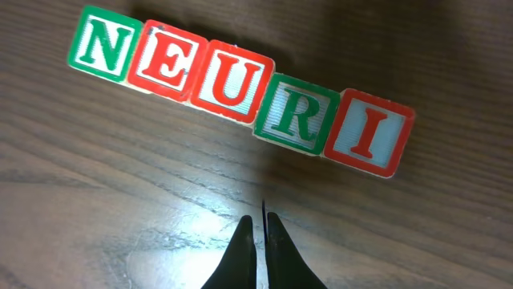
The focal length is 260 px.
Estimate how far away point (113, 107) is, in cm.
14.6
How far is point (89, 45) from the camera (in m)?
0.12
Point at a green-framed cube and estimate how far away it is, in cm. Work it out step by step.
Location: (107, 32)
Edge pixels: (75, 34), (133, 53)
Span in pixels = sqrt((133 - 75)^2 + (53 - 34)^2) = 61 px
True span: about 2.8 cm
Depth = focal length * true span / span in pixels = 260 * 2.8 / 61 = 11.9 cm
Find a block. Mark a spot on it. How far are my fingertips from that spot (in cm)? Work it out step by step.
Where the fingertips would meet: pixel (253, 239), depth: about 9.5 cm
Block: pixel (373, 124), depth: about 10.4 cm
Ahead = object depth - fingertip depth = 10.4 - 9.5 = 0.9 cm
Right of the fingertips: about 4.8 cm
Down from the fingertips: about -4.3 cm
Distance = sqrt(ahead^2 + right^2 + down^2) = sqrt(0.9^2 + 4.8^2 + (-4.3)^2) = 6.5 cm
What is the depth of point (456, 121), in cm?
13.0
